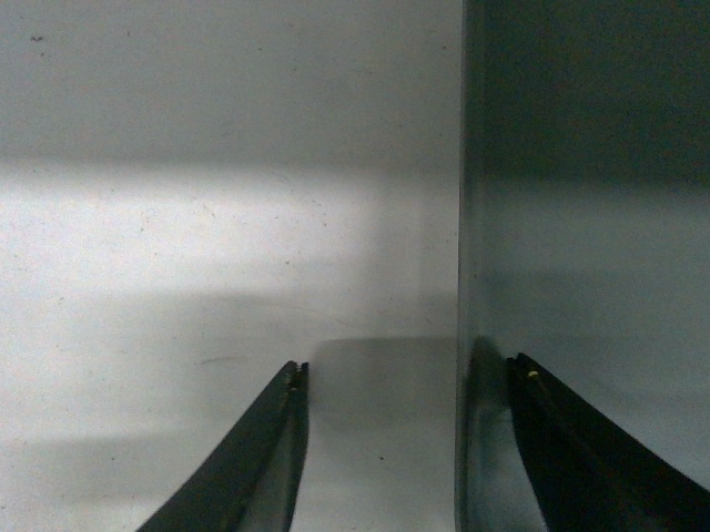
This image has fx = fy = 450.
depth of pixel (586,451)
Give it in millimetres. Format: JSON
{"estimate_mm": 71}
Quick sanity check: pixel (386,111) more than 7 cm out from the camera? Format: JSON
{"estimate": true}
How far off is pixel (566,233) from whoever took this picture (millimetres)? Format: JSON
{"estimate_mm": 110}
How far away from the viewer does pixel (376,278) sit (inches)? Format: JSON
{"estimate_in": 4.2}
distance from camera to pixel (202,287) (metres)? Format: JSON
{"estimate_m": 0.106}
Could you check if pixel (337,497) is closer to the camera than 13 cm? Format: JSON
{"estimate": true}
